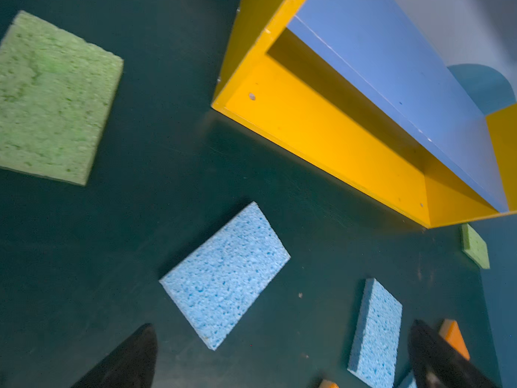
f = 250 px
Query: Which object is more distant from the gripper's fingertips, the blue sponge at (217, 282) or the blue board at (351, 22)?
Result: the blue board
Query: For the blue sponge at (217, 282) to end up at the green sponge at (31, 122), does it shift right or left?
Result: left
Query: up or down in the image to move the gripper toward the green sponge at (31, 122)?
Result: up
